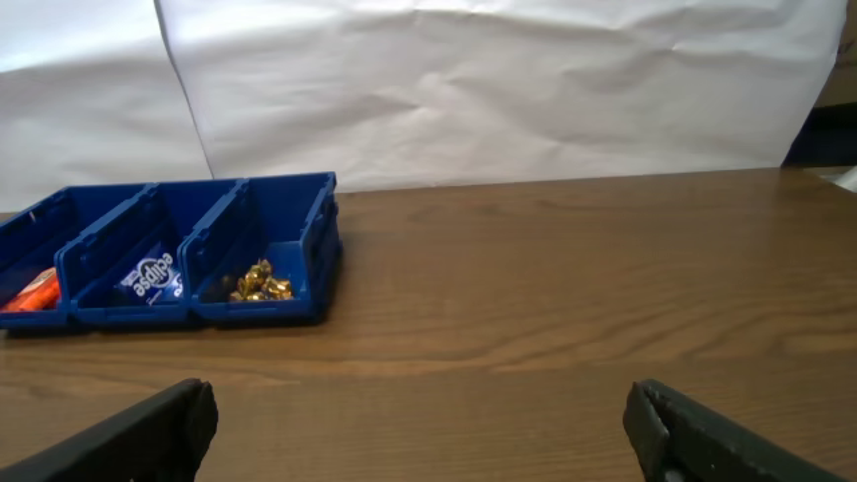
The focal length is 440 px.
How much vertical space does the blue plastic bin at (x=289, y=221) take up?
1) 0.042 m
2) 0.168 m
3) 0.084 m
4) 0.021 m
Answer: 3
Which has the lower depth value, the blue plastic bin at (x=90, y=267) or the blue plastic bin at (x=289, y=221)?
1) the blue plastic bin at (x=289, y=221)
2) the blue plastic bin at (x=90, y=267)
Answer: 2
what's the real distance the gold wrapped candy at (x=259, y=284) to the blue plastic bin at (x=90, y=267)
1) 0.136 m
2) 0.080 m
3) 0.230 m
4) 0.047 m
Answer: 1
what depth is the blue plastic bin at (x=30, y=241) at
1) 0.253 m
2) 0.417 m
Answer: 2
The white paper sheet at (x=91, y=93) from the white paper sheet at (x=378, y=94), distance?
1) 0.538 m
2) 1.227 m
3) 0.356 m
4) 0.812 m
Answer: 3
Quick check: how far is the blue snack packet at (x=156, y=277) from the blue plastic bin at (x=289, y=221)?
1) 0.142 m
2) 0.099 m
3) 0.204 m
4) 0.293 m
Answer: 1
